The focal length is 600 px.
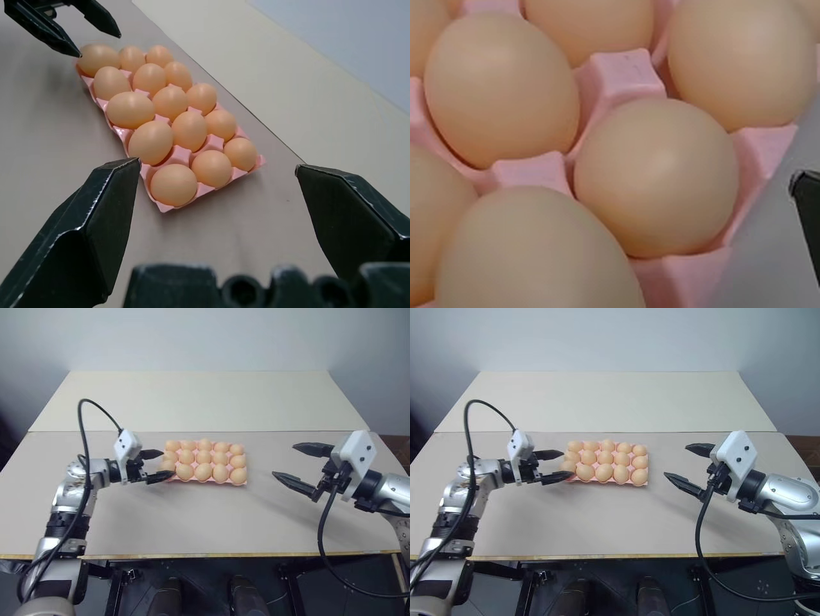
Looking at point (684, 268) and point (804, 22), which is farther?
point (804, 22)

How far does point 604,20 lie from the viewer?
16.9 centimetres

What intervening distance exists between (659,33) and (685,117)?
5.2 centimetres

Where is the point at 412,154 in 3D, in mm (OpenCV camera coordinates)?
(-45, 0, 127)

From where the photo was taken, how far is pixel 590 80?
16.3 centimetres

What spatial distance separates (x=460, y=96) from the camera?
13.6 cm

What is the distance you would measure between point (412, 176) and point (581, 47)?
67 millimetres

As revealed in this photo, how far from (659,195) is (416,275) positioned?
54 millimetres

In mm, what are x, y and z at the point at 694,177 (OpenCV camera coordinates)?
(17, 5, 133)

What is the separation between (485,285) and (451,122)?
0.051 m

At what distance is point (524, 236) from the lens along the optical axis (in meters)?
0.105

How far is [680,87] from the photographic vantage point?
0.165 metres

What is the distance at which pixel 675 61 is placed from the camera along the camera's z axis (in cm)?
16.4

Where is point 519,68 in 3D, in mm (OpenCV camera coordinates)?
(-24, -21, 143)

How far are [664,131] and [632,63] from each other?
0.035 m

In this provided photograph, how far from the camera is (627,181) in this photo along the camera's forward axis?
131 millimetres

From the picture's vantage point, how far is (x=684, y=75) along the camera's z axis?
0.162 m

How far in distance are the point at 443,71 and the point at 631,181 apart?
0.168 feet

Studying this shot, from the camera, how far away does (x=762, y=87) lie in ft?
0.509
